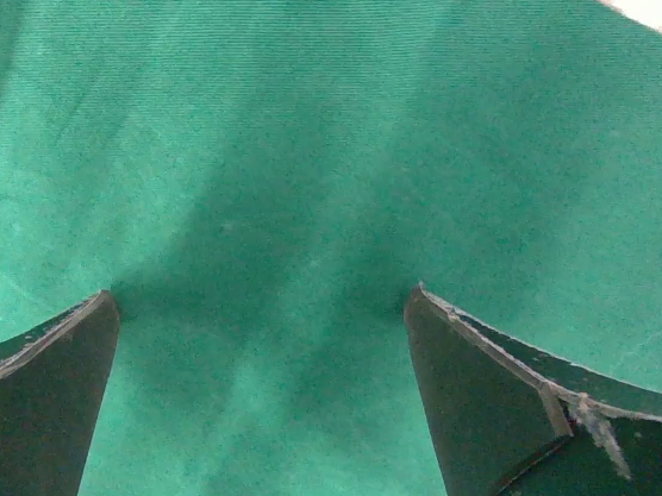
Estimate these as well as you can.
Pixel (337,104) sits 5.7 inches from the camera.
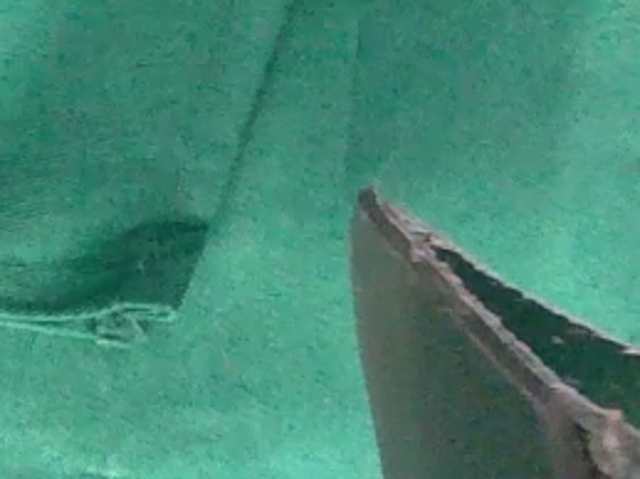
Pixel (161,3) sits 5.4 inches from the camera.
